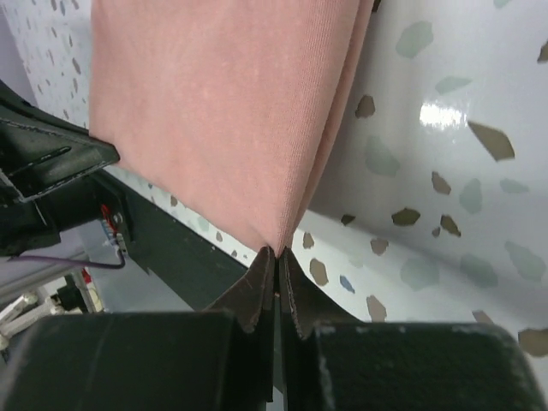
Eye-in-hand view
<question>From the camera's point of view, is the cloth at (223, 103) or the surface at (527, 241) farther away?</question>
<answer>the cloth at (223, 103)</answer>
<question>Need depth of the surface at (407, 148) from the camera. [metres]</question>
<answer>0.136 m</answer>
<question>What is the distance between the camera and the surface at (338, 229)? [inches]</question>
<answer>7.1 in</answer>
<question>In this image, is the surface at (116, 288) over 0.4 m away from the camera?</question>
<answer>yes</answer>
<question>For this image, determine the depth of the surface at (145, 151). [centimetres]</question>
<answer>24.0 cm</answer>
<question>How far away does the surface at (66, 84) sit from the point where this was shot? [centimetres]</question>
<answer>43.5 cm</answer>
